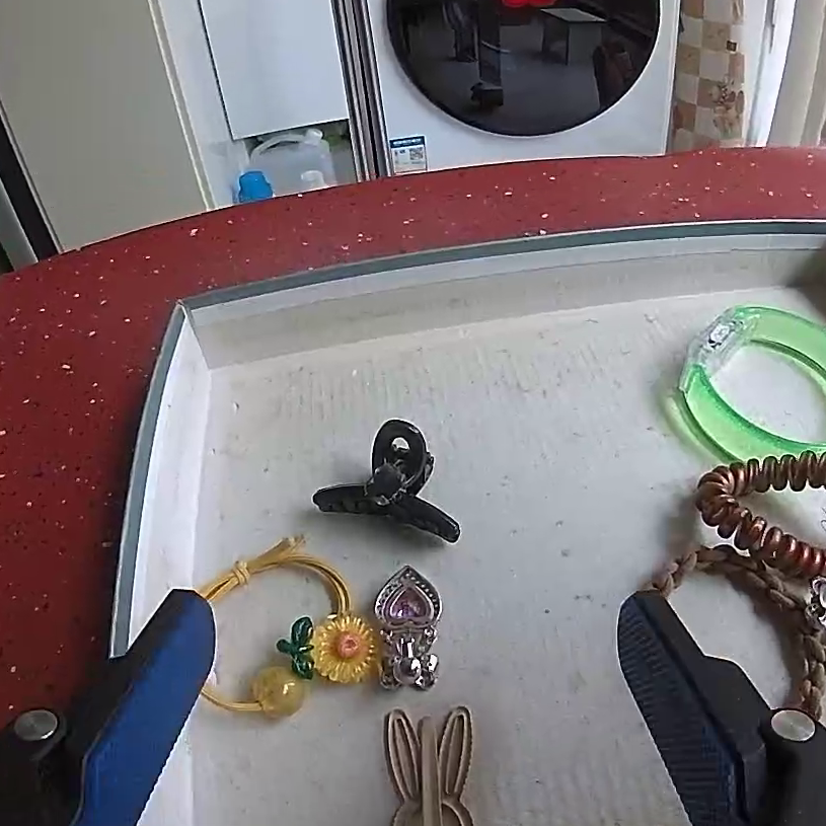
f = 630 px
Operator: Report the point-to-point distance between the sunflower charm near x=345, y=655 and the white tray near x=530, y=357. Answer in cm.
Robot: 13.0 centimeters.
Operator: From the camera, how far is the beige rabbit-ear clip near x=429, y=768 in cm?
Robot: 14.0 centimeters.
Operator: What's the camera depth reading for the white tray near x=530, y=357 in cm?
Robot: 23.1 centimeters.
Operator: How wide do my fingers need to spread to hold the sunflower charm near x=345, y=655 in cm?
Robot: 1.8 centimeters.
